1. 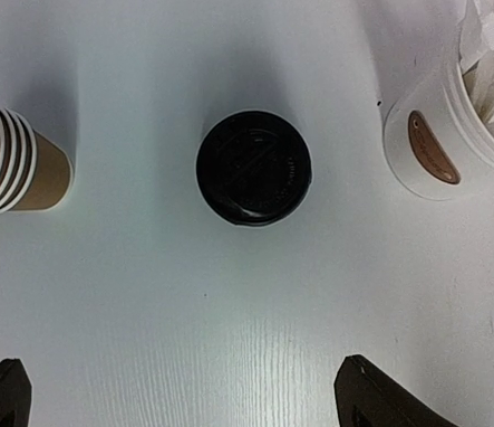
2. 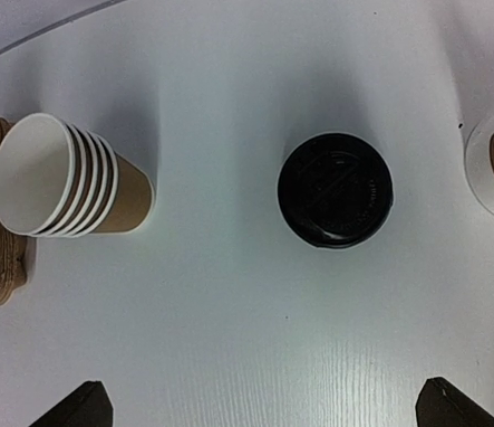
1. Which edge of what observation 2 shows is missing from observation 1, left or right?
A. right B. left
B.
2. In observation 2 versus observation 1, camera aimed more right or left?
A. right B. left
B.
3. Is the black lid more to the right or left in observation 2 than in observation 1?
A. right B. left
A.
